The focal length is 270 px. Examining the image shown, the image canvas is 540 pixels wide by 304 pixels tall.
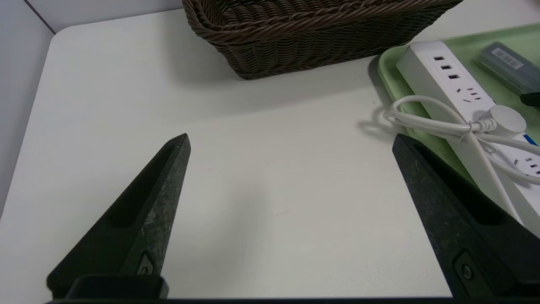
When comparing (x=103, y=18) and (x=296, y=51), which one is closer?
(x=296, y=51)

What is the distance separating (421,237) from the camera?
24.3cm

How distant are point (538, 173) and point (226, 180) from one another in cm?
27.7

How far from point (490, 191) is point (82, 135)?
1.369 ft

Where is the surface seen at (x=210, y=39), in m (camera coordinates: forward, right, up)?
(0.239, -0.050, 0.097)

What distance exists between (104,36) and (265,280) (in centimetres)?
39.7

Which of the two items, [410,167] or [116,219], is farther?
[410,167]

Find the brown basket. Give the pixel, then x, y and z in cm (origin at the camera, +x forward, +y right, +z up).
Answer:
(312, 33), at (26.5, 4.4, 11.3)

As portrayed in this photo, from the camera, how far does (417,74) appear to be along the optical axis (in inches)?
11.64

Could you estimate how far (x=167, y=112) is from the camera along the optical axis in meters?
0.323

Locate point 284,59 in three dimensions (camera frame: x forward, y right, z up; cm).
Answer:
(30.5, 1.9, 10.2)

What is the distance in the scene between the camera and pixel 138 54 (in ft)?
1.217

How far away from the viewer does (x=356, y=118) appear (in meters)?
0.304

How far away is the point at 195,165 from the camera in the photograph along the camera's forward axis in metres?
0.288

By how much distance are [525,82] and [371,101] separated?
0.542 ft

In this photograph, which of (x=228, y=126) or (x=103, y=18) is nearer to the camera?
(x=228, y=126)

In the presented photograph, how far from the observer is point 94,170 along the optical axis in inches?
11.52

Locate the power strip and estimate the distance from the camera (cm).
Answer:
(460, 97), 26.5 cm

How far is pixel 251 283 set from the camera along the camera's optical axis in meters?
0.233
